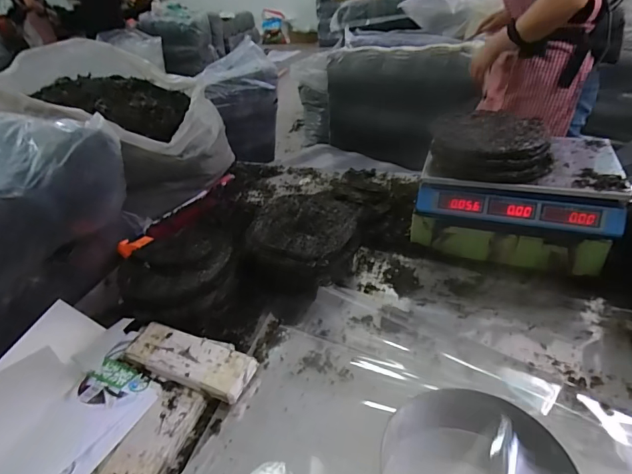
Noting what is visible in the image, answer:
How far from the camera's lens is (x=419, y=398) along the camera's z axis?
1.609 feet

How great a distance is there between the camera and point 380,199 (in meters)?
0.971

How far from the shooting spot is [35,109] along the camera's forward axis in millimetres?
942

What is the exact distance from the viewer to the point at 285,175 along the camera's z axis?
121.6cm

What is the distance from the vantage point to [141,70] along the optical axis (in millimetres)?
1219

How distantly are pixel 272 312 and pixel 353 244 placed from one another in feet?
0.655

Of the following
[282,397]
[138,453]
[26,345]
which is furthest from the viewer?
[26,345]

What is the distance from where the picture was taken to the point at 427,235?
2.796ft

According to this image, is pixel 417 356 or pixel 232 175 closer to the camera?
pixel 417 356

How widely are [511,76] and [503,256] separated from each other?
65.6 centimetres

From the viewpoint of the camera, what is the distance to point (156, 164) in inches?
36.76

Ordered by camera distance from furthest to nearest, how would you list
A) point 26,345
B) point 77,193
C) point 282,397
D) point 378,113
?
point 378,113
point 77,193
point 26,345
point 282,397

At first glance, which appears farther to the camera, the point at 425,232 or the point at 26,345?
the point at 425,232

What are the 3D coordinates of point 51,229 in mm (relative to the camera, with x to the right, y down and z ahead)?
(-474, -13, 745)

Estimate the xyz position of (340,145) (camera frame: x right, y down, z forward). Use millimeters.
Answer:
(127, -476, 2140)

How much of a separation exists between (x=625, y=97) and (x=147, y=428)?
2.166 metres

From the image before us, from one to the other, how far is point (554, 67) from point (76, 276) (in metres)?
1.279

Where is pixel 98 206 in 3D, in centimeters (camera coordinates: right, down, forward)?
(-44.0, -6.2, 84.1)

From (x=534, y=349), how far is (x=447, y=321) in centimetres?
13.5

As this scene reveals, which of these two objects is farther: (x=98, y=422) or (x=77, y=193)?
(x=77, y=193)

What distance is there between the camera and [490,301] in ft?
2.429

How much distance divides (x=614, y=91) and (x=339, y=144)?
1.239 meters

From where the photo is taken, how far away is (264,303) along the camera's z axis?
31.03 inches
